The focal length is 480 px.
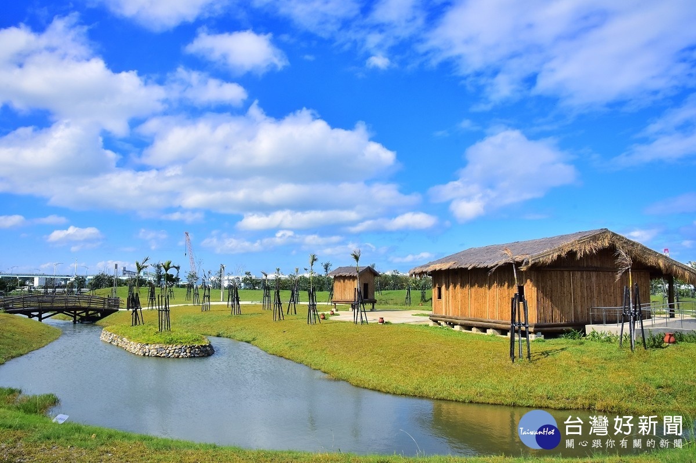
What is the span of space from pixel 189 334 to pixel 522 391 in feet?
64.7

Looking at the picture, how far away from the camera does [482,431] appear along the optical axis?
41.1 ft

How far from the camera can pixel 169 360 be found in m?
25.2

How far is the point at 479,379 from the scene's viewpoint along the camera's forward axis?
16.5 meters

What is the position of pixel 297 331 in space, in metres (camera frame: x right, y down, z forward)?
(-3.04, 6.08, 29.22)

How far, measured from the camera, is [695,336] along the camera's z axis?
60.4 ft

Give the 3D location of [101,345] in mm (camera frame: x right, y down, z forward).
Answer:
(-15854, 7303, 31000)

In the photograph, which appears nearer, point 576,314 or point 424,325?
point 576,314

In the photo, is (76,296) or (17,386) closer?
(17,386)

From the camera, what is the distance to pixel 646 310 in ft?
76.5

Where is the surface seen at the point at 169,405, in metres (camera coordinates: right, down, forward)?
(-5.79, 5.65, 15.66)

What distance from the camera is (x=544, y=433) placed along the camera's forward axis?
1236 cm

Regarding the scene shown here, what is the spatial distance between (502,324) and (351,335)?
776 cm

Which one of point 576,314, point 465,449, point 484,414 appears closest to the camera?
point 465,449

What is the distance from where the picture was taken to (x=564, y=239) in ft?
72.2

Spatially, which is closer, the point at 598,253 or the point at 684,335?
the point at 684,335

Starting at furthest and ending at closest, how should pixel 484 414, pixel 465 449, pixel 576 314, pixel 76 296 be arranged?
pixel 76 296
pixel 576 314
pixel 484 414
pixel 465 449

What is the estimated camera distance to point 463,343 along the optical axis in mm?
21062

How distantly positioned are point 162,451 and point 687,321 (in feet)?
68.1

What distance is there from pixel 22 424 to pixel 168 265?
1106 inches

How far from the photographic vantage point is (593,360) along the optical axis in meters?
16.6

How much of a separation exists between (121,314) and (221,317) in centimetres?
1428

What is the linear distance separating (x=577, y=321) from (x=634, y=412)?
26.5ft
